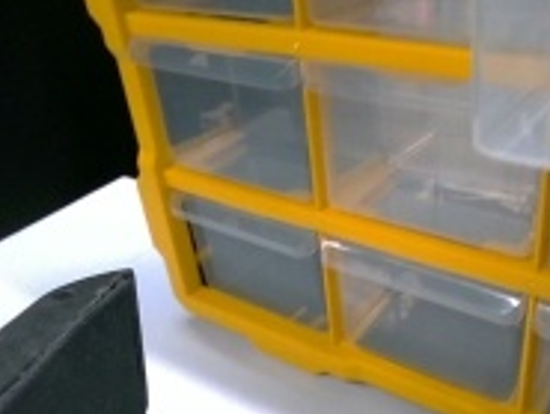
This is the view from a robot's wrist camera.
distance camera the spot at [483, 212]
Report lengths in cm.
28.7

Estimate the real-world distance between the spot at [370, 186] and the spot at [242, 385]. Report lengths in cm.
16.5

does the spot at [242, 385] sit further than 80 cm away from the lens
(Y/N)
N.

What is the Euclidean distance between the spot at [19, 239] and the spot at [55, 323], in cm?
57.8

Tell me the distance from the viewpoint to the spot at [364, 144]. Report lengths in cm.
31.5

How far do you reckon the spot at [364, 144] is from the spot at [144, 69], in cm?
14.9

